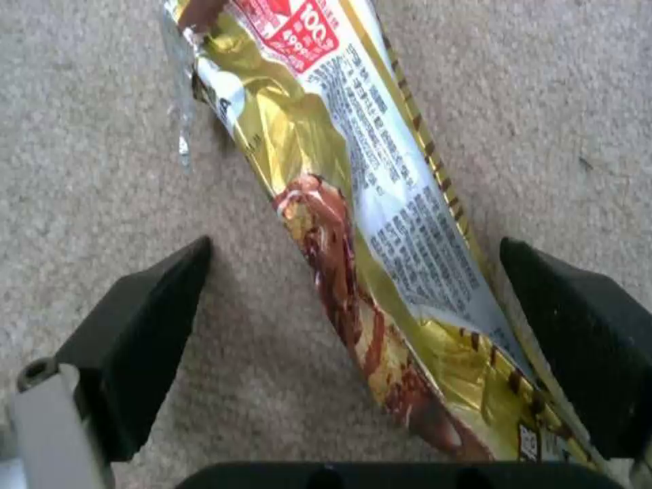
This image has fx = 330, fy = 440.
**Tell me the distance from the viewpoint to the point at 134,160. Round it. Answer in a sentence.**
The point at 134,160 lies at roughly 12 cm from the camera.

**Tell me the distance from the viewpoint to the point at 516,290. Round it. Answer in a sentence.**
The point at 516,290 lies at roughly 11 cm from the camera.

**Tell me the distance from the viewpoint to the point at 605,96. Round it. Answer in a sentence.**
The point at 605,96 lies at roughly 14 cm from the camera.

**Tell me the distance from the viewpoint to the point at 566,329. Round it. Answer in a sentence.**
The point at 566,329 lies at roughly 9 cm from the camera.

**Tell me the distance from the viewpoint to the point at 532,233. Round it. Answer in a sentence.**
The point at 532,233 lies at roughly 13 cm from the camera.

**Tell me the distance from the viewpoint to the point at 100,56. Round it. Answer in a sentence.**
The point at 100,56 lies at roughly 13 cm from the camera.

